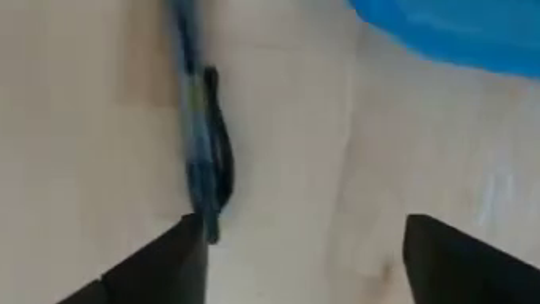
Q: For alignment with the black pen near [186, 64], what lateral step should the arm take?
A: 31 mm to the left
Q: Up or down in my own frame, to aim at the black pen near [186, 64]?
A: up
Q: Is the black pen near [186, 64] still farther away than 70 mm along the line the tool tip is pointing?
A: no
